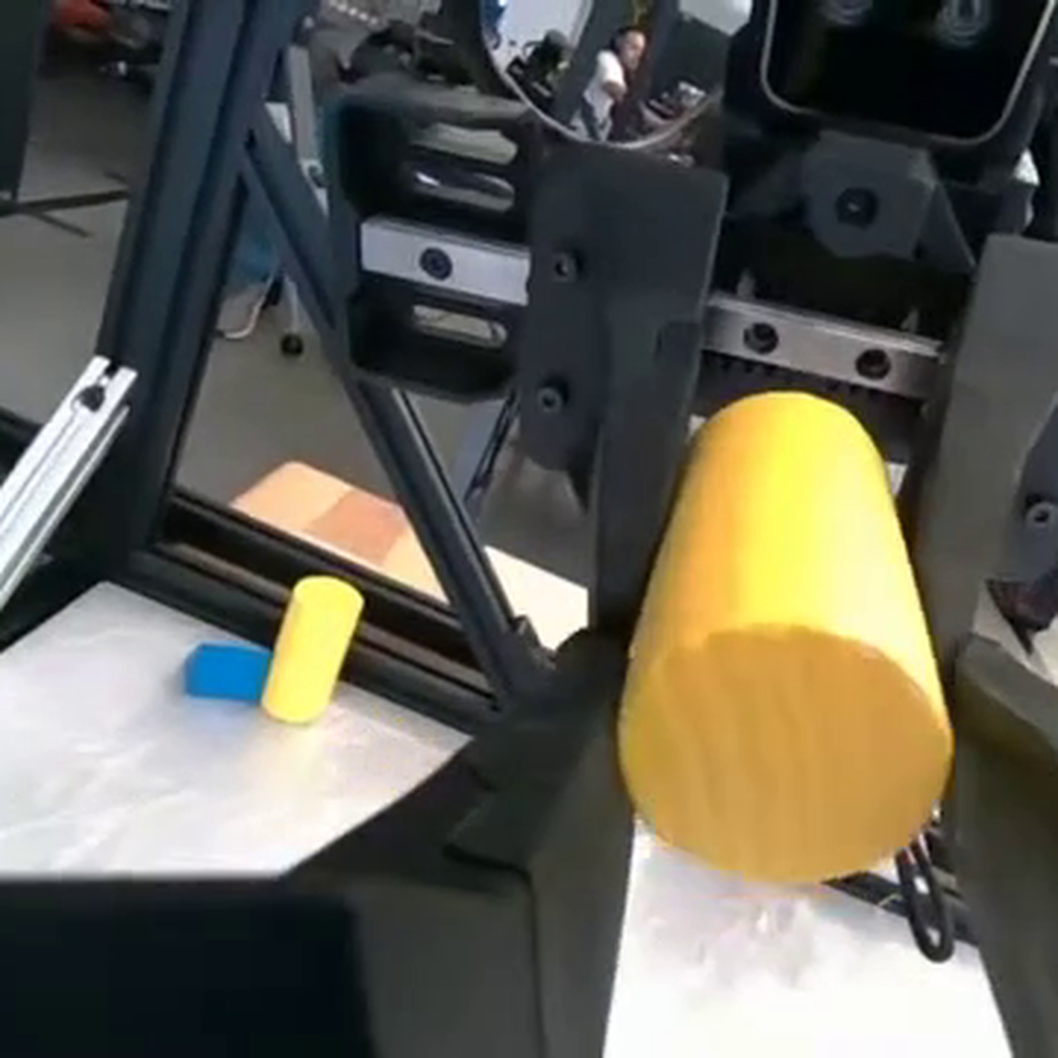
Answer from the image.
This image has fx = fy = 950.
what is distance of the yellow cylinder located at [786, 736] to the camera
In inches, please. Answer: Maybe 3.3 in.
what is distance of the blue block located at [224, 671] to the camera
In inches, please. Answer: Maybe 16.3 in.
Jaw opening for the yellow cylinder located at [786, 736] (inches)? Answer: The yellow cylinder located at [786, 736]: about 1.1 in.
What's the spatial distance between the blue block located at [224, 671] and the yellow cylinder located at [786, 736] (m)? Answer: roughly 0.390 m
